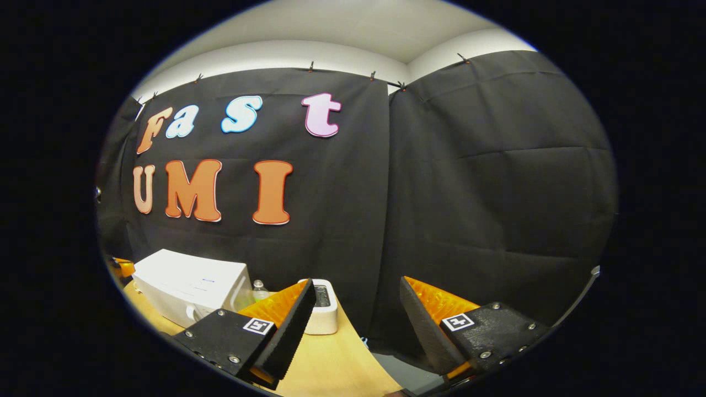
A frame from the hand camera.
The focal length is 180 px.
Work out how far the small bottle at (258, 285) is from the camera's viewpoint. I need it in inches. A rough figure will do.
Its depth is about 18 inches.

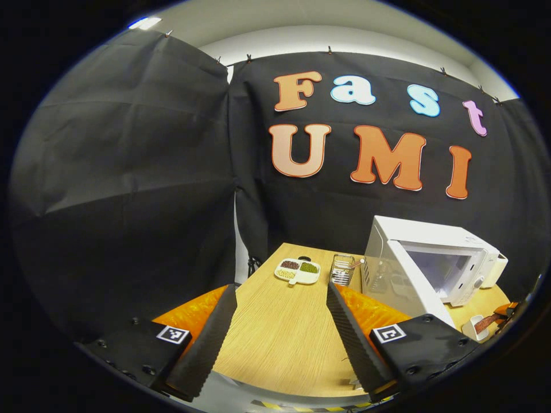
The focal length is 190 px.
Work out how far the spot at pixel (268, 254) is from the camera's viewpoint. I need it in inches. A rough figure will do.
Its depth is about 48 inches.

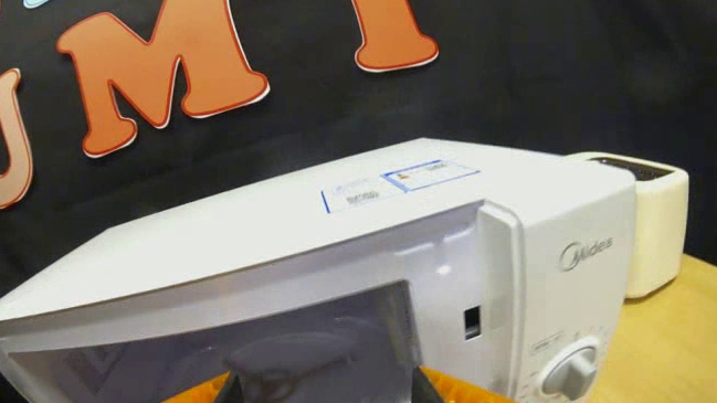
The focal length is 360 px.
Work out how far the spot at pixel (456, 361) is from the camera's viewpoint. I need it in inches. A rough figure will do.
Its depth is about 7 inches.

